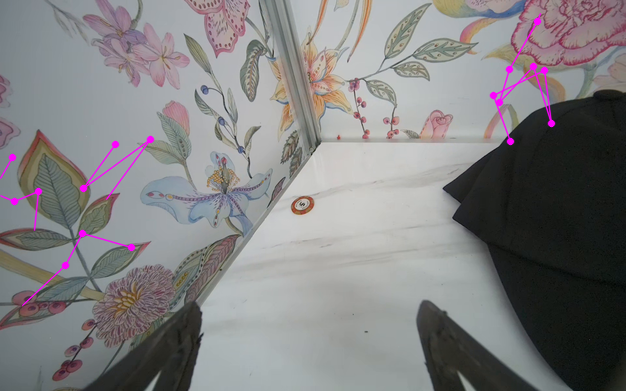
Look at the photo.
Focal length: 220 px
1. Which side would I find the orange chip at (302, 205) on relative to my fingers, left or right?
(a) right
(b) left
(b)
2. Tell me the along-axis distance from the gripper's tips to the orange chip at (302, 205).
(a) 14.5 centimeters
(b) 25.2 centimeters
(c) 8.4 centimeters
(b)
